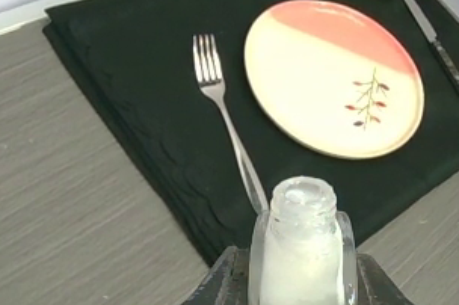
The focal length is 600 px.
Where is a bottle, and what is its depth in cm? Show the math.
Position in the image: (304, 249)
Opposite edges: (249, 296), (355, 296)
Apparent span = 355 - 249 = 106 px
True span ≈ 2.0 cm
Depth = focal length · true span / apparent span = 600 · 2.0 / 106 = 11.3 cm
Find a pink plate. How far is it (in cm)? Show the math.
Position in the image: (334, 79)
Opposite edges: (248, 37), (418, 122)
Apparent span = √((418 - 248)² + (122 - 37)²) = 190 px
True span ≈ 20.4 cm
Depth = focal length · true span / apparent span = 600 · 20.4 / 190 = 64.4 cm
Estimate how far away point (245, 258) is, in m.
0.137
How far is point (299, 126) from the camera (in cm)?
59.4
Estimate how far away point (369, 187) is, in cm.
59.7
